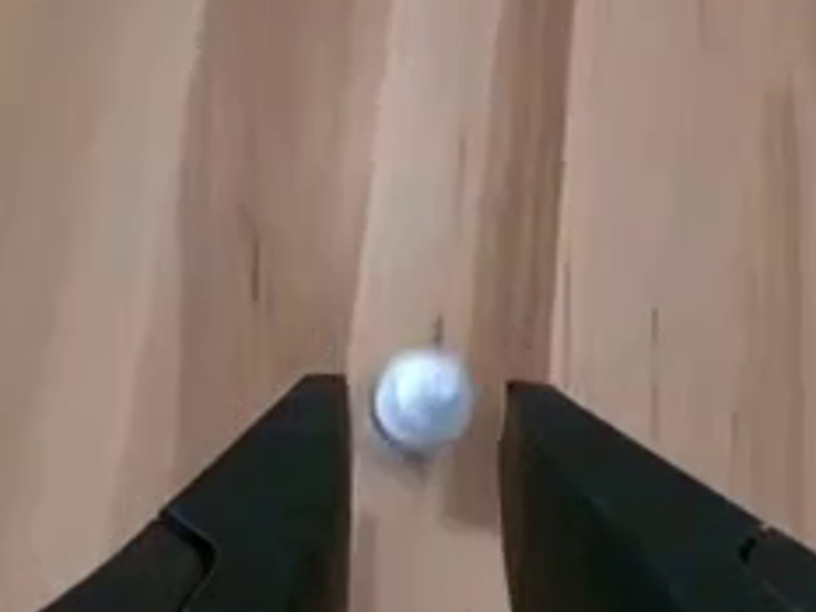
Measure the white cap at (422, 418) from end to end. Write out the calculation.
Real size ≈ 2.0 cm
Edges: (422, 351), (422, 456)
Apparent size = 456 - 351 = 105 px
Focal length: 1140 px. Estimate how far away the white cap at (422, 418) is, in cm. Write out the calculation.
Depth = focal length × real size / apparent size = 1140 × 2.0 / 105 = 21.7 cm
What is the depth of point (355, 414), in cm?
24.0
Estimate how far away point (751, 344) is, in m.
0.253
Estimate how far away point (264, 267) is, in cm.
24.8
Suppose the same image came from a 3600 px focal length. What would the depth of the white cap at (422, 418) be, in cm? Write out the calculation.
Depth = focal length × real size / apparent size = 3600 × 2.0 / 105 = 68.6 cm
